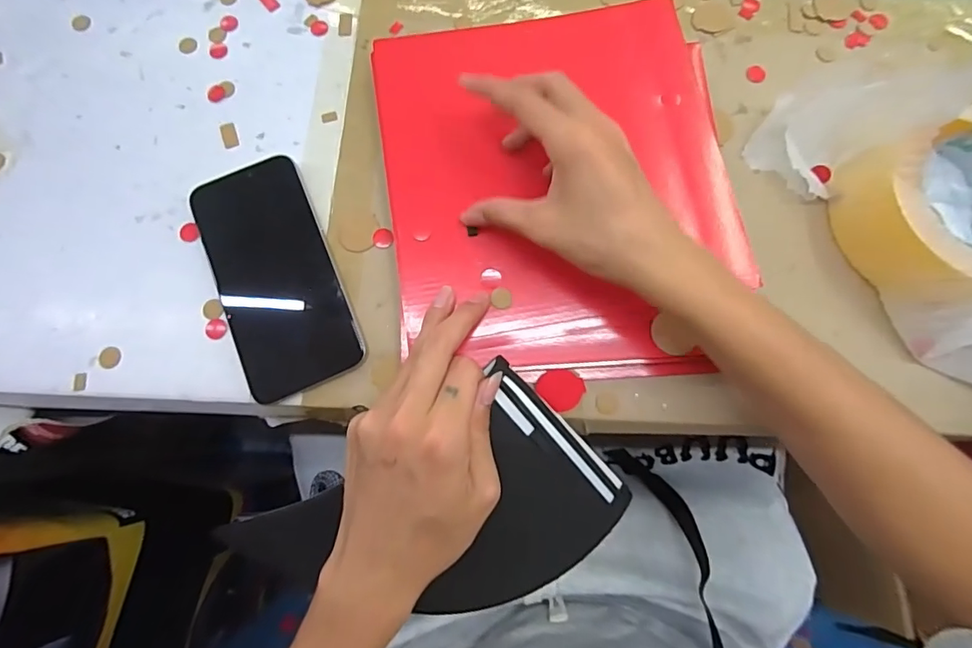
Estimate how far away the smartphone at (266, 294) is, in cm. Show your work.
Opposite edges: (234, 171), (316, 386)
Physical size across the view ≈ 15.1 cm
Apparent size = √((316 − 234)² + (386 − 171)²) = 230 px
Focal length ≈ 480 px
Distance from the camera = focal length × physical size / apparent size = 480 × 15.1 / 230 = 31.5 cm
